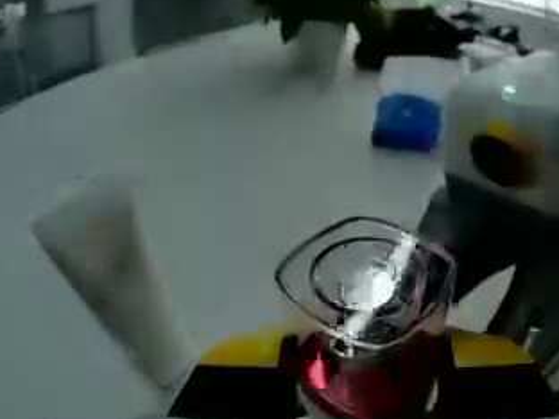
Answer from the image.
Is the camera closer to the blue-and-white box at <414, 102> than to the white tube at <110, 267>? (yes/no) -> No.
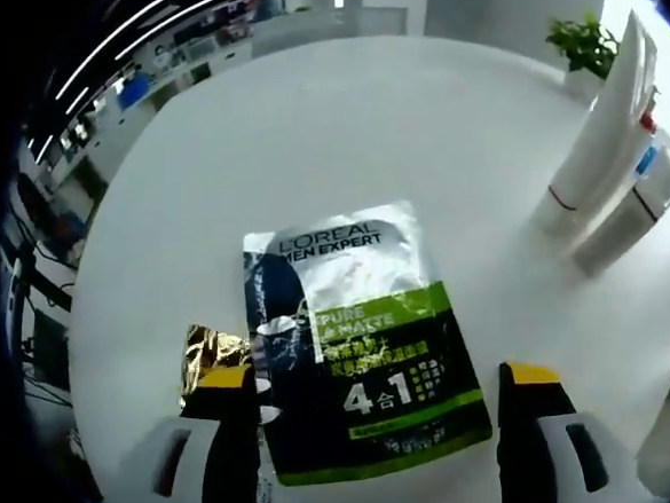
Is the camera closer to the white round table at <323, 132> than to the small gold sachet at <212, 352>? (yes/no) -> No.
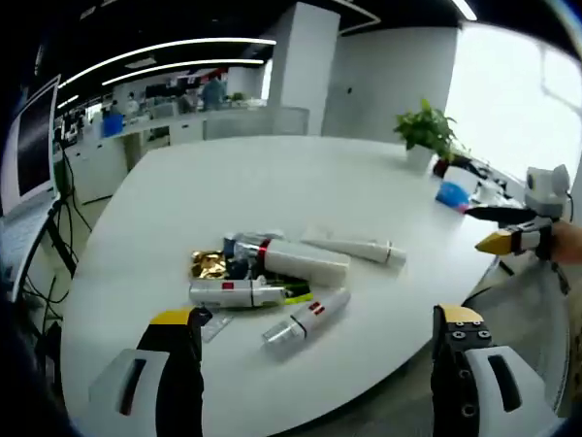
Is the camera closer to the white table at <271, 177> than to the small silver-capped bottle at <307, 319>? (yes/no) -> No.
